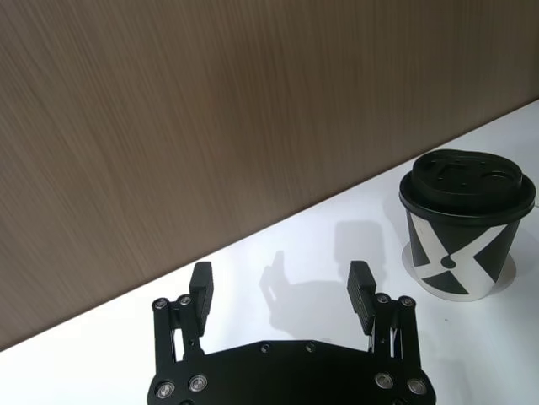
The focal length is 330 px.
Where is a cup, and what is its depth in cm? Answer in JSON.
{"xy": [466, 223], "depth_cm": 21.5}
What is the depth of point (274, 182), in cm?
41.2
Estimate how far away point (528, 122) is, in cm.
52.1
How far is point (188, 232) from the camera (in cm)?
38.3
